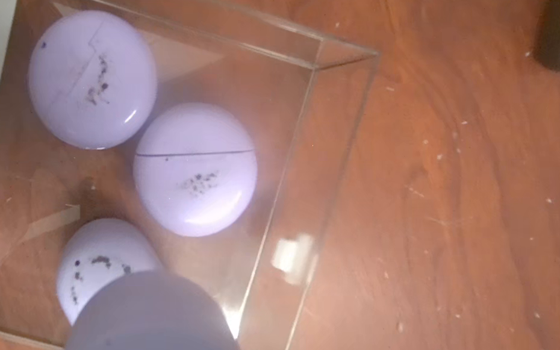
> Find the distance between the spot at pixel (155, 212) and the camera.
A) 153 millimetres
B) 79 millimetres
A) 153 millimetres
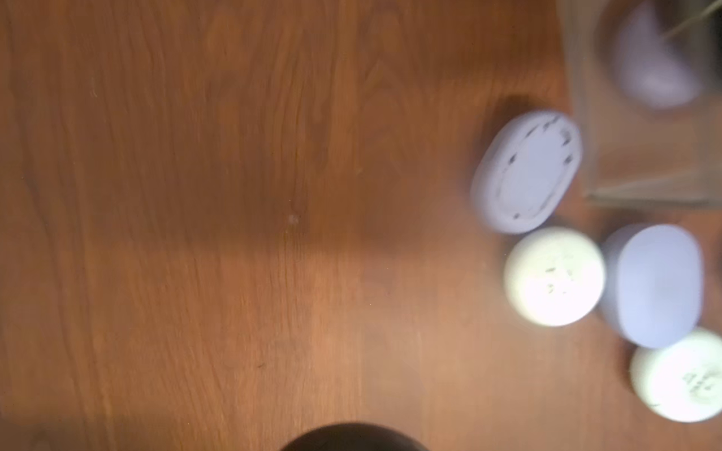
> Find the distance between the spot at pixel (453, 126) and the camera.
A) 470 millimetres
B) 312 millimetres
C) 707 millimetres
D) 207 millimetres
D) 207 millimetres
